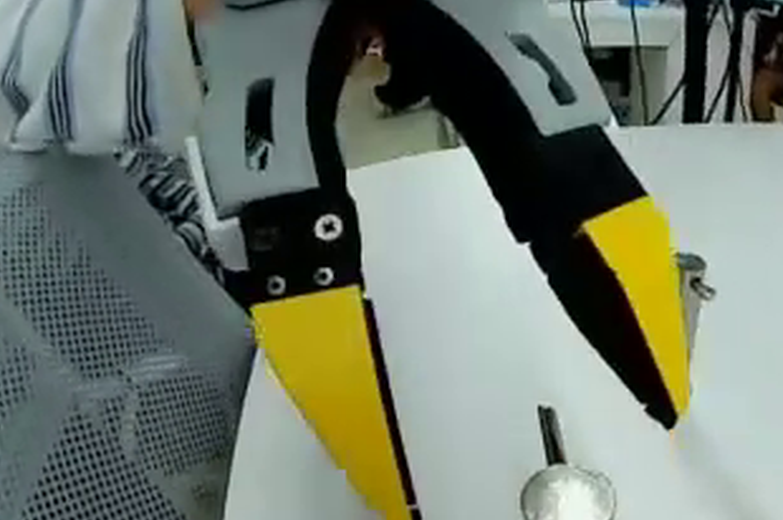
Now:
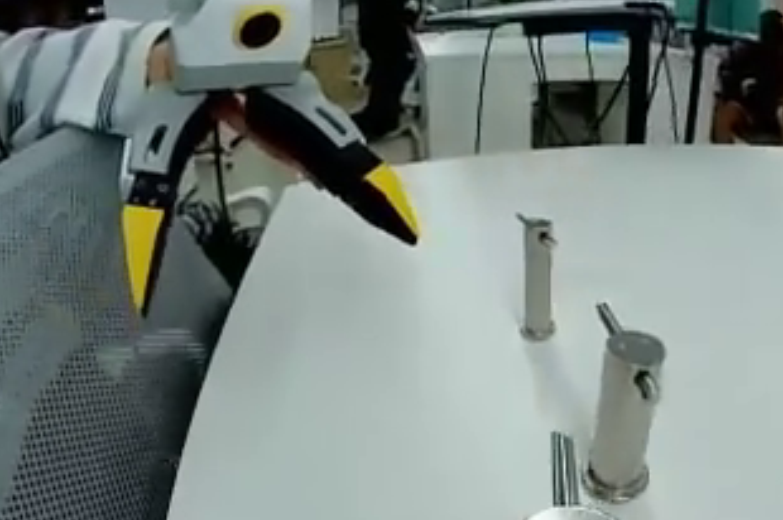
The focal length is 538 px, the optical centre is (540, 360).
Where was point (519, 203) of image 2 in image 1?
hidden
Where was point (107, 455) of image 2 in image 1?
out of view
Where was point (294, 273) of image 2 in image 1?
hidden
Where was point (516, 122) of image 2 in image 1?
hidden
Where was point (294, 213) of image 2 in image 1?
hidden
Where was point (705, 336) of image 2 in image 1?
out of view
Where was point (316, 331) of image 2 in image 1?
hidden
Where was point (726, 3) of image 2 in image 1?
out of view
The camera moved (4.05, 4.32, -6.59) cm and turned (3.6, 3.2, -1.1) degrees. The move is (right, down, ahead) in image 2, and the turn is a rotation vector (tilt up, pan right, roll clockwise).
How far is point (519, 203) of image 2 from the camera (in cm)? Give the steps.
Match in image 1: hidden, so can't triangulate
Depth by eye ≈ 43.7 cm
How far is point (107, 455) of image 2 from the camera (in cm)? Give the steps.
Match in image 1: out of view, so can't triangulate
Depth by eye ≈ 19.3 cm
